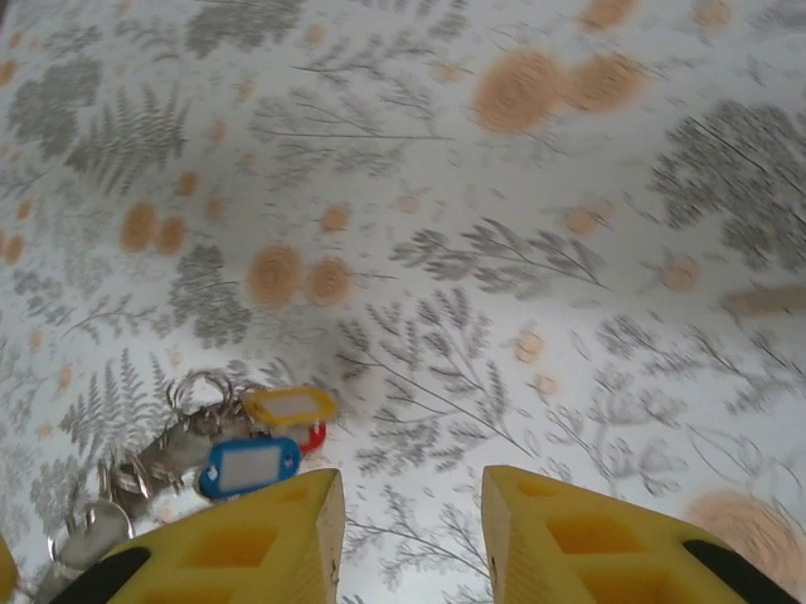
Query: Were the blue-tagged key seen at (242, 466) dragged directly away from the gripper, would it drift right or left in this view?
Result: left
Query: Placing a thin print of this photo face down on a lightbox and looking down through the paper, which side would the blue-tagged key seen at (242, 466) appear on: left or right?
Result: right
